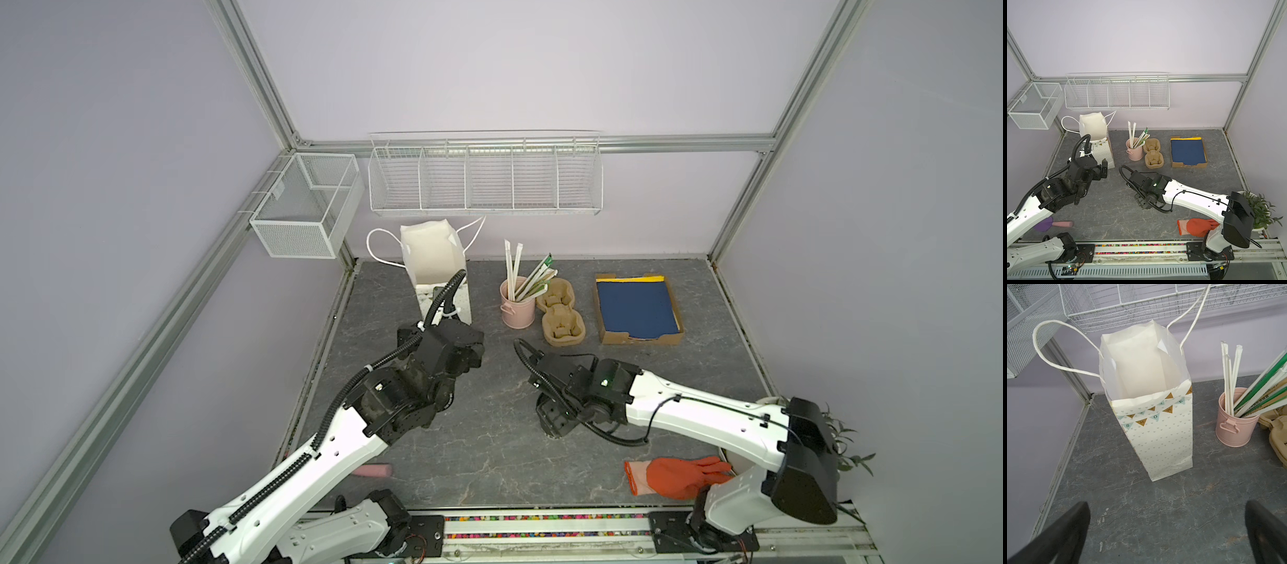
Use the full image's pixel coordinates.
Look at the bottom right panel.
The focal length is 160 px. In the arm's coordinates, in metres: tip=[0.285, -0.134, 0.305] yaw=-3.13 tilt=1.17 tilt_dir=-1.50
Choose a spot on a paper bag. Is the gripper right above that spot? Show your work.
Paper bag: at (1155, 434)
Where the gripper would land: (1184, 548)
Offset right in the picture ≈ -0.027 m
Offset up in the picture ≈ 0.138 m
Picture right, in the arm's axes = (cos(yaw), sin(yaw)) = (cos(-3.13), sin(-3.13)) = (-1.000, -0.012)
Picture up, in the arm's axes = (-sin(yaw), cos(yaw)) = (0.012, -1.000)
Move = offset right × picture right + offset up × picture up = -0.027 × (-1.000, -0.012) + 0.138 × (0.012, -1.000) = (0.029, -0.138) m
Goal = tip + move = (0.285, -0.134) + (0.029, -0.138) = (0.314, -0.272) m
Length of the move = √(0.029² + (-0.138)²) = 0.141 m
Lined up (within 0.02 m)? 0.141 ≥ 0.02, so no
